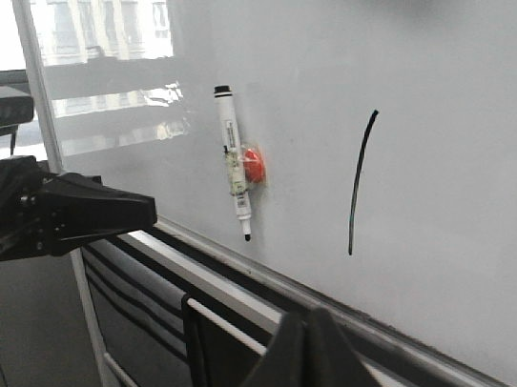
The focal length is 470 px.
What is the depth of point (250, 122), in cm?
40.6
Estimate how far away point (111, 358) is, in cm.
100.5
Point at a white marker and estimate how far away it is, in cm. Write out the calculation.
Position in the image: (223, 95)
Endpoints: (222, 86), (248, 240)
Apparent size = √((248 - 222)² + (240 - 86)²) = 156 px
Physical size ≈ 13.6 cm
Depth = focal length × physical size / apparent size = 470 × 13.6 / 156 = 41.0 cm
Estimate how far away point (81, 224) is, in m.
0.342
